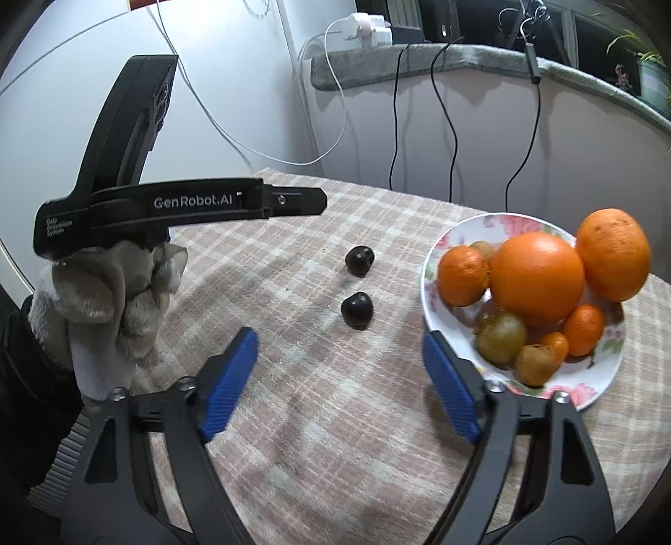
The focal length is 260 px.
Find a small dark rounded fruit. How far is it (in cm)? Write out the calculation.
Position in the image: (357, 307)
Opposite edges: (350, 296), (366, 326)
Span in the image = √((366 − 350)² + (326 − 296)²) = 34 px
Actual span ≈ 2.5 cm
Distance = focal length × actual span ÷ span in the image = 260 × 2.5 ÷ 34 = 19.1 cm
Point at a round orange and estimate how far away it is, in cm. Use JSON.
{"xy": [537, 278], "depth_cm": 11.8}
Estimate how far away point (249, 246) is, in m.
0.28
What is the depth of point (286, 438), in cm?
13.3
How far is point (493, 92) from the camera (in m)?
0.28
